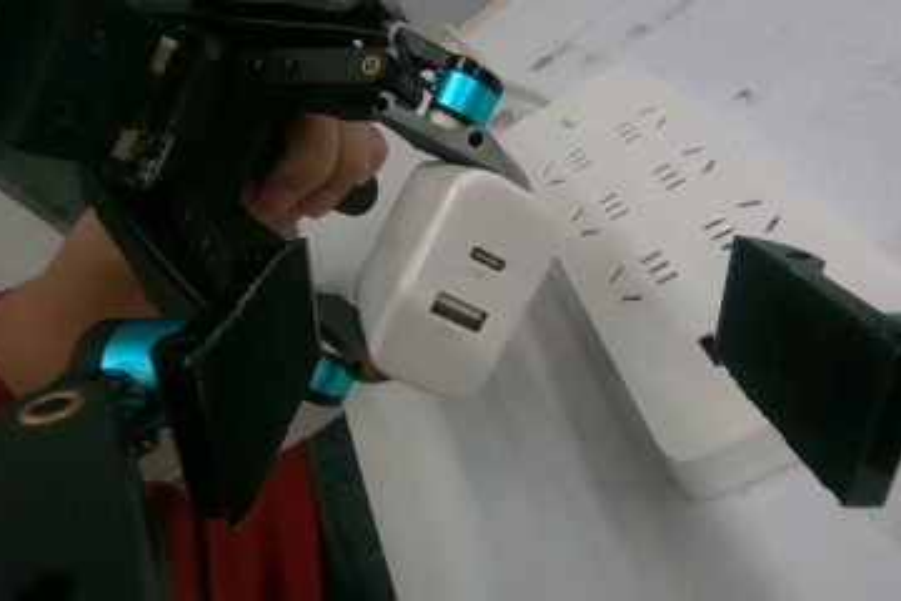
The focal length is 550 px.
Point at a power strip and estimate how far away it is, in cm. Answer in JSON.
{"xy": [659, 236], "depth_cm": 20.7}
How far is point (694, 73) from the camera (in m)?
0.309
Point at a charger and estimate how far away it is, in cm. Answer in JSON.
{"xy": [459, 294], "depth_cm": 11.9}
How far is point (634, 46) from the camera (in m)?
0.356
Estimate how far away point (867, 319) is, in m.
0.075
